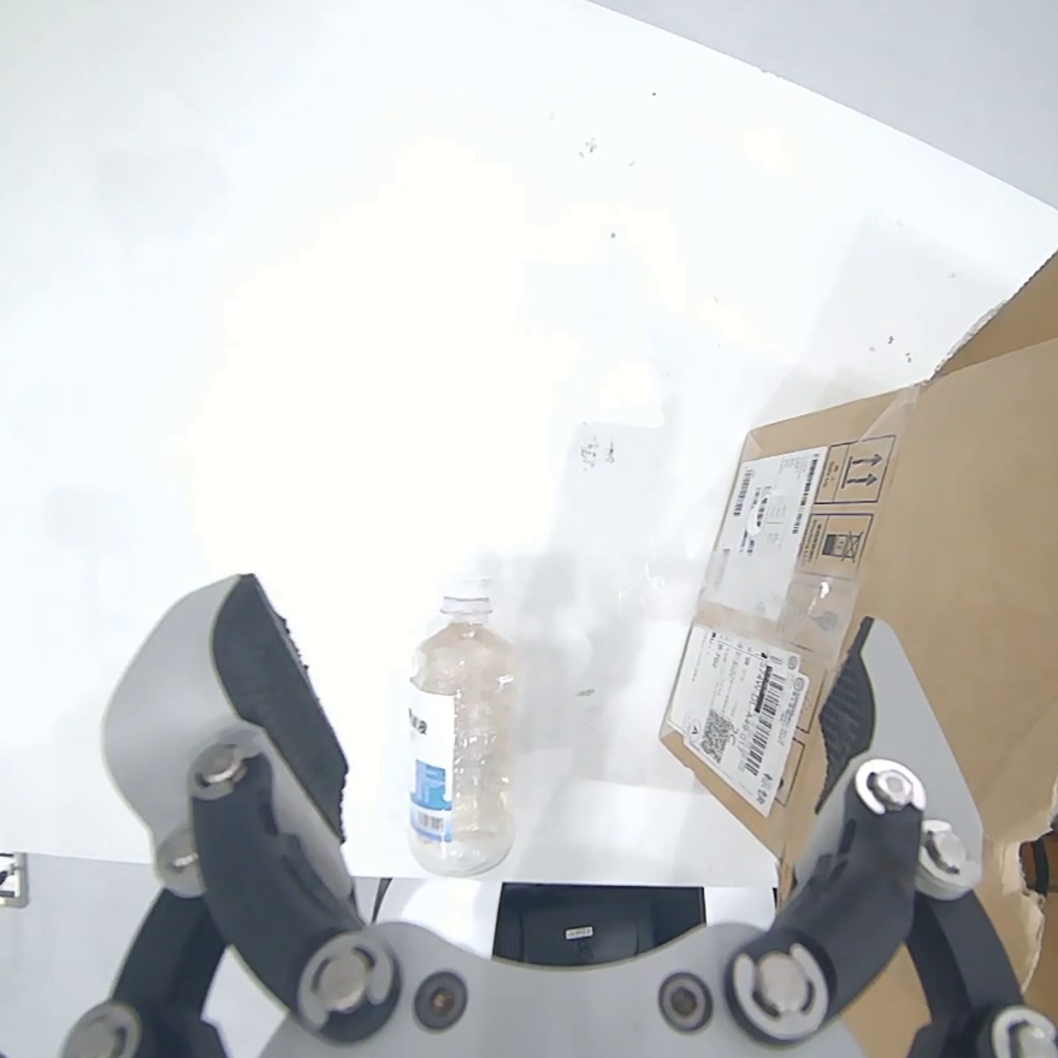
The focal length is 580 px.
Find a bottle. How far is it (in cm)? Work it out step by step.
Location: (464, 667)
Edge pixels: (462, 575), (462, 874)
Apparent span = 874 - 575 = 299 px
Actual span ~ 18.4 cm
Distance = focal length * actual span / apparent span = 580 * 18.4 / 299 = 35.7 cm
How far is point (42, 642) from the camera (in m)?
0.332
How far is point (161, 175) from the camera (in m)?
0.312
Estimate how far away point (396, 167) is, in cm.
33.9
